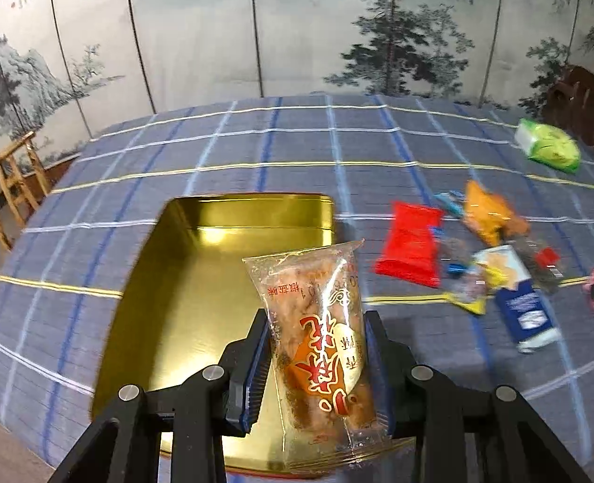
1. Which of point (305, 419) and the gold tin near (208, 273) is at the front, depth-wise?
point (305, 419)
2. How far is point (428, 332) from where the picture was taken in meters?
0.222 m
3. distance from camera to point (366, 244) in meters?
0.293 m
